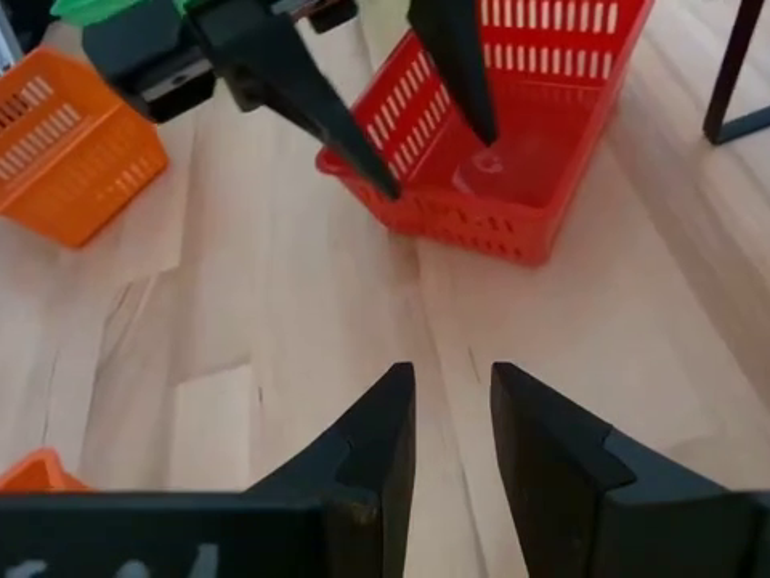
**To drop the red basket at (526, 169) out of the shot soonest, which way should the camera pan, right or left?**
left

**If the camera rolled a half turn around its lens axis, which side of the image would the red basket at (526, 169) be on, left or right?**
left

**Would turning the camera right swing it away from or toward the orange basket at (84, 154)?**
away from

